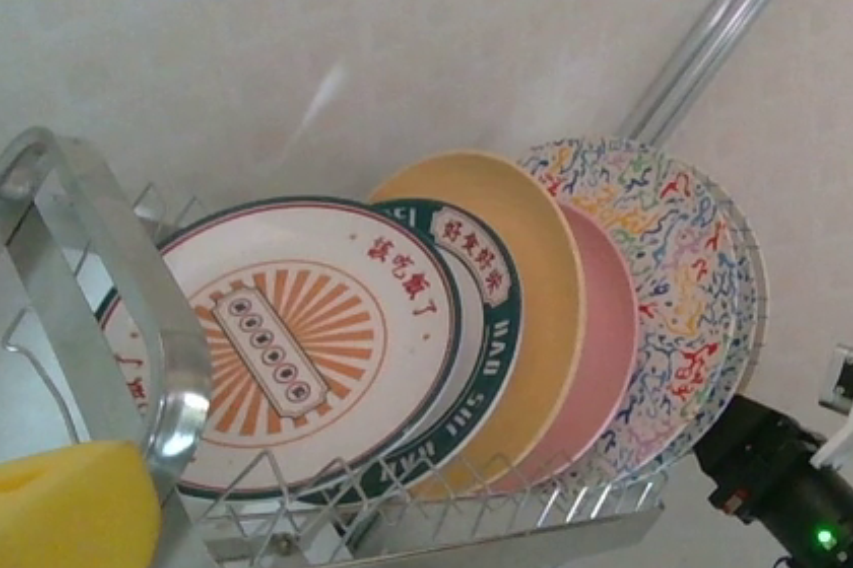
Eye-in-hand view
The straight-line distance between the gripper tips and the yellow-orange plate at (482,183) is 36.8 centimetres.
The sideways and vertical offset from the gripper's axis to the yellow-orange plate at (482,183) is 4.3 centimetres left and 12.3 centimetres down.
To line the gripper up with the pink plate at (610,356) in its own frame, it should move 3.2 centimetres right and 21.8 centimetres down.
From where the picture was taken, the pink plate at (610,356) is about 47.1 centimetres away.
